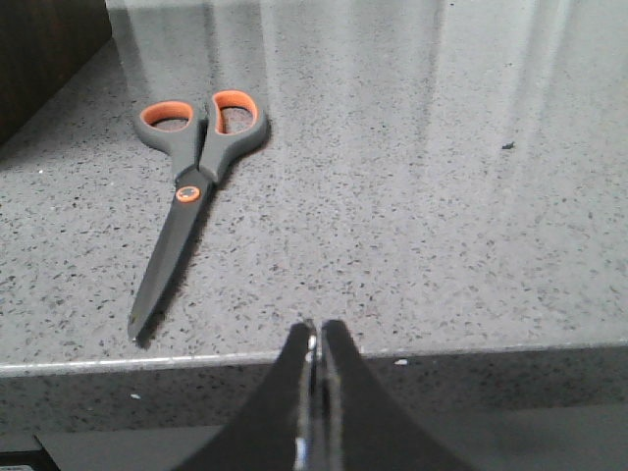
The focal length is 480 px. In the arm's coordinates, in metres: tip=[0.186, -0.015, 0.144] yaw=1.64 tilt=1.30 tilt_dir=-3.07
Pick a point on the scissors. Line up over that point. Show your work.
Scissors: pixel (192, 187)
Spot straight below the gripper: (326, 439)
Gap right in the image ≈ -0.059 m
Gap up in the image ≈ 0.121 m
Image right, in the arm's axes = (cos(yaw), sin(yaw)) = (cos(1.64), sin(1.64)) = (-0.069, 0.998)
Image up, in the arm's axes = (-sin(yaw), cos(yaw)) = (-0.998, -0.069)
Move = gap right × image right + gap up × image up = -0.059 × (-0.069, 0.998) + 0.121 × (-0.998, -0.069) = (-0.117, -0.067) m
Goal = tip + move = (0.186, -0.015) + (-0.117, -0.067) = (0.069, -0.082) m
Distance to move = √((-0.117)² + (-0.067)²) = 0.135 m
Lined up already (within 0.02 m)? 0.135 ≥ 0.02, so no
